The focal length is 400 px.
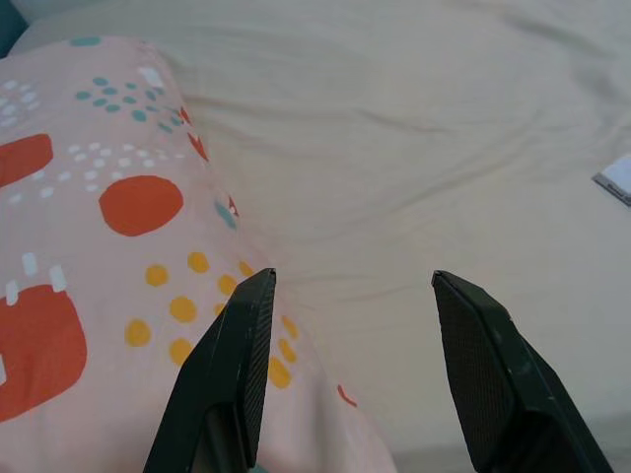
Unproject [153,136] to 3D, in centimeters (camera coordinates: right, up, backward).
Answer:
(-13.6, 8.1, -34.0)

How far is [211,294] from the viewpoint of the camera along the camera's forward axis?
24.4cm

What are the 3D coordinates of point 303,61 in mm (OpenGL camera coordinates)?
(-14, 263, -614)

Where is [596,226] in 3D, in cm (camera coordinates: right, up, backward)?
(28.2, 0.5, -38.8)

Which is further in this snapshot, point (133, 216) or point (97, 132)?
point (97, 132)

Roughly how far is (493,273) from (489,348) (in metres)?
0.33

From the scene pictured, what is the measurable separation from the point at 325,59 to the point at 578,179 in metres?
0.39

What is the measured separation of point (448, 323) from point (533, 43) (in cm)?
62.2

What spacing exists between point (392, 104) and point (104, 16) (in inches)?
27.20

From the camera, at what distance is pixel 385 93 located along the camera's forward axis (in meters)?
0.55

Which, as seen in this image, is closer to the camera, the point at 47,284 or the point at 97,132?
the point at 47,284

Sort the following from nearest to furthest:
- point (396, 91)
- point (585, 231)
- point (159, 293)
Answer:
1. point (159, 293)
2. point (585, 231)
3. point (396, 91)

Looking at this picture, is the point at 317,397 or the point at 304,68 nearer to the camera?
the point at 317,397

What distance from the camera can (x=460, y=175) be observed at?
447 mm

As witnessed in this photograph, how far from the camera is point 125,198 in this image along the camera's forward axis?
27.7 cm

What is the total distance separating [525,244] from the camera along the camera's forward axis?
388 millimetres

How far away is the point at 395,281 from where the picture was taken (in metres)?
0.38

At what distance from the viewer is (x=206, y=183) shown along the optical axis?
32.7 centimetres

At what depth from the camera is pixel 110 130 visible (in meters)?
0.33

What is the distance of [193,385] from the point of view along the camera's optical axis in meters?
0.07

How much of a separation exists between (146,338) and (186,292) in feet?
0.11

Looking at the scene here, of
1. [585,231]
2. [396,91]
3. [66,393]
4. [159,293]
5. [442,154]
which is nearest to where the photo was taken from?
[66,393]

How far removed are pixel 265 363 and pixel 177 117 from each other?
1.220 ft
